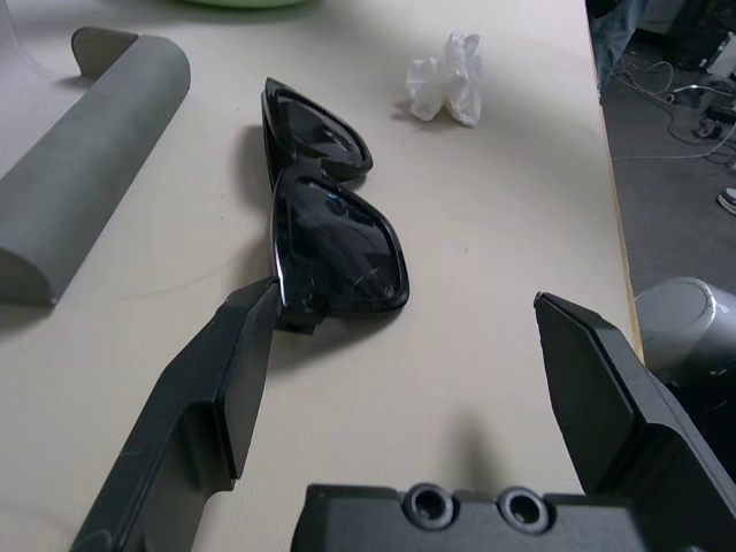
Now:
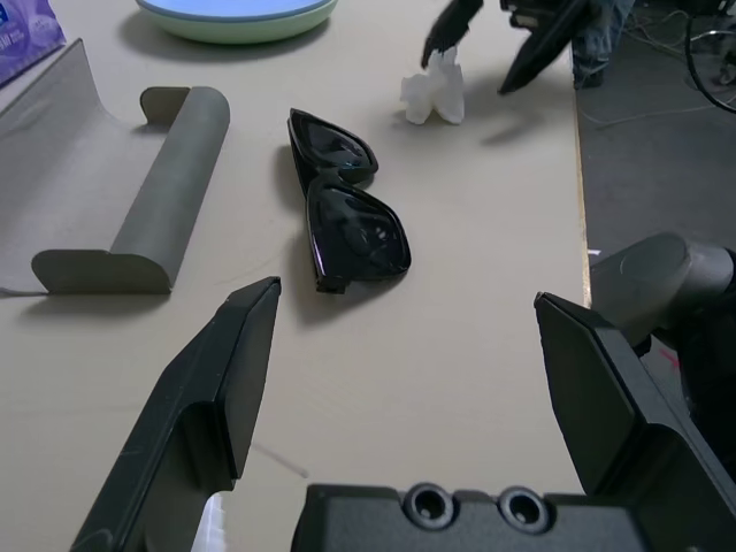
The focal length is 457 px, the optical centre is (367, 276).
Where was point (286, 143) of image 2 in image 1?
[258, 122]
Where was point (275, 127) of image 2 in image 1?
[246, 102]
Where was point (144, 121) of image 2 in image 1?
[76, 72]
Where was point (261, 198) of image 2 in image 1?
[214, 186]
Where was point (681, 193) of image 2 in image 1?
[659, 237]
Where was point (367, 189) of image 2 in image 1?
[357, 190]
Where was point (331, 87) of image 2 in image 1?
[322, 67]
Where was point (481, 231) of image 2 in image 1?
[501, 260]
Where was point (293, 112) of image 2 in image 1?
[269, 82]
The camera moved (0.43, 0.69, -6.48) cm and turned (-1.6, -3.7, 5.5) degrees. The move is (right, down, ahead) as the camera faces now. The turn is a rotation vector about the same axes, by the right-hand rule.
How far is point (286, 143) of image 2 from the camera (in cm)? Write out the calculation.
Same point in image 1: (258, 122)
Lens distortion: small
With the camera's turn undone = (258, 122) rotated by (1.6, 3.7, -5.5) degrees = (273, 120)
Shift in y = 120 - 143 = -23 px
Pixels from centre = 120 - 276 = -156 px
Depth = (focal length * move down - pixels from centre * move ahead) / shift = (457 * 0.69 - (-156) * (-6.48)) / (-23) = (315.33 - 1010.88) / (-23) = -695.55 / (-23) = 30.2 cm
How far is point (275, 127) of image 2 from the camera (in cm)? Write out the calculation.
Same point in image 1: (246, 102)
Lens distortion: small
With the camera's turn undone = (246, 102) rotated by (1.6, 3.7, -5.5) degrees = (259, 101)
Shift in y = 101 - 127 = -26 px
Pixels from centre = 101 - 276 = -175 px
Depth = (focal length * move down - pixels from centre * move ahead) / shift = (457 * 0.69 - (-175) * (-6.48)) / (-26) = (315.33 - 1134) / (-26) = -818.67 / (-26) = 31.5 cm
